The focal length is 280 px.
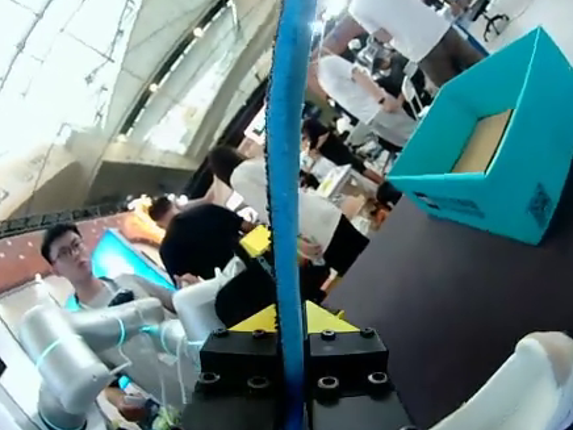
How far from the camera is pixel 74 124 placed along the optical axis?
3820 millimetres

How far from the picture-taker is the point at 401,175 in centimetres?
58.9

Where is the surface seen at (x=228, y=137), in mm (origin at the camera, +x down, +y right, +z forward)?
(-2214, -1692, 7621)

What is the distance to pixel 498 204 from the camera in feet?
0.857

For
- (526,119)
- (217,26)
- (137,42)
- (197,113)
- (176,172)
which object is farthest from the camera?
(176,172)

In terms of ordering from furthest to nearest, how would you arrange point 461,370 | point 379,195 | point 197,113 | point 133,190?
point 197,113 > point 133,190 > point 379,195 > point 461,370

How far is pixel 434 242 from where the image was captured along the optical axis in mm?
507

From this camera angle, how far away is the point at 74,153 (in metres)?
4.128

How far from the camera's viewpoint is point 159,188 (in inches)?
275.71

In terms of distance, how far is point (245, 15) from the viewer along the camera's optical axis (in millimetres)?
5345

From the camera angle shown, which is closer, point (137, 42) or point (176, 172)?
point (137, 42)

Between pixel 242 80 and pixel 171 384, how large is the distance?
712.6cm

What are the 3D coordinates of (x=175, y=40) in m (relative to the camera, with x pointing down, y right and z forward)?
(-3.663, -2.401, 4.675)

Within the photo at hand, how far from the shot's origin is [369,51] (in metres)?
3.810

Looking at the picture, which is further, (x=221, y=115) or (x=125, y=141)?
(x=221, y=115)

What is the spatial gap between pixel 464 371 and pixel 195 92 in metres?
7.076

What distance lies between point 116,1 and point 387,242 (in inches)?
209.21

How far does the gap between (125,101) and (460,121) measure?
5.899m

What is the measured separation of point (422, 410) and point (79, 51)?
5.473 m

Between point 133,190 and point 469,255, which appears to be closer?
point 469,255

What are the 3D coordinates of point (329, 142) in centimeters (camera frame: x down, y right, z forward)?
(-85.5, 50.5, 317.6)

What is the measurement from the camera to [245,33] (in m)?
5.738

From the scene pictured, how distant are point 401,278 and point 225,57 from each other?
706.3 cm
